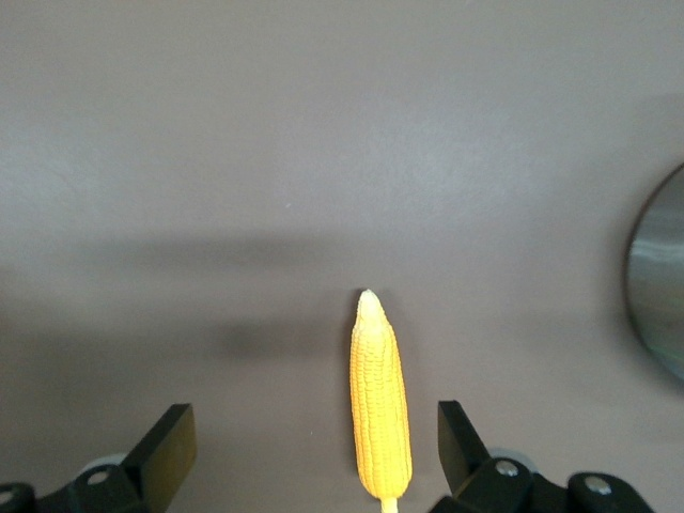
By my estimate, the corn is 0.334 m from the camera.
To center on the corn, the arm must translate right.
In the end effector frame, the vertical misalignment between the approach axis and the corn is 0.084 m down.
